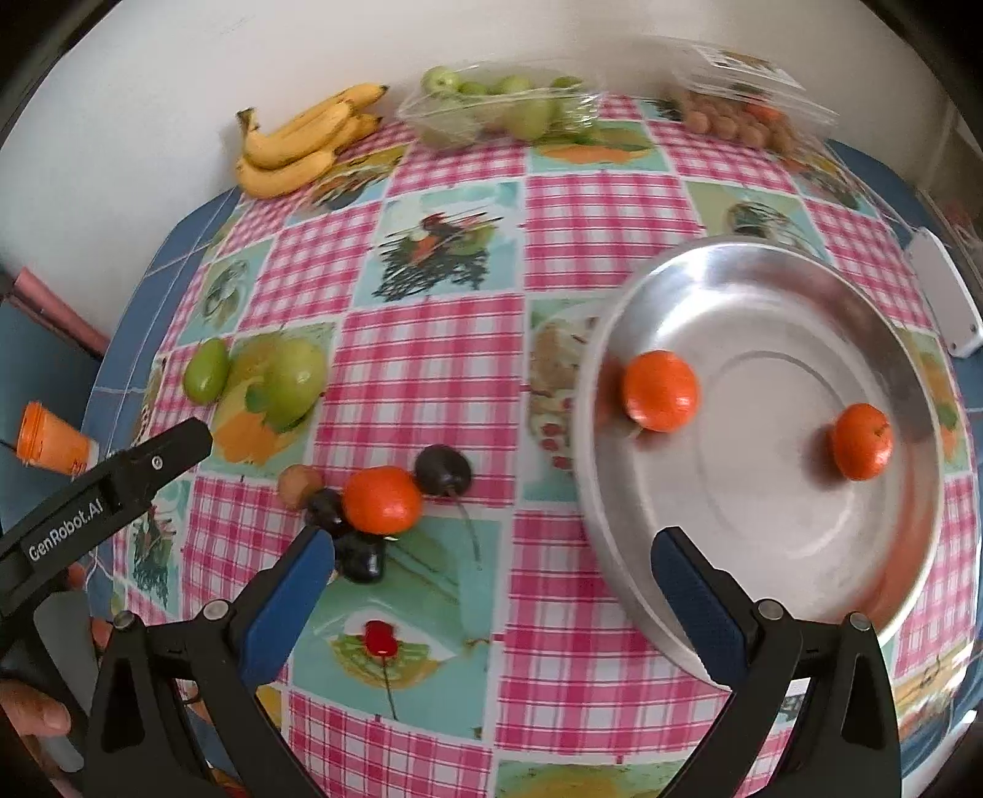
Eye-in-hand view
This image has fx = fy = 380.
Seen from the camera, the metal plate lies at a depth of 17.0 cm.
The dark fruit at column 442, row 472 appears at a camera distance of 16.7 cm.
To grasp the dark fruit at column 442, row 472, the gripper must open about 2.6 cm.
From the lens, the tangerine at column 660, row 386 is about 15.0 cm away.
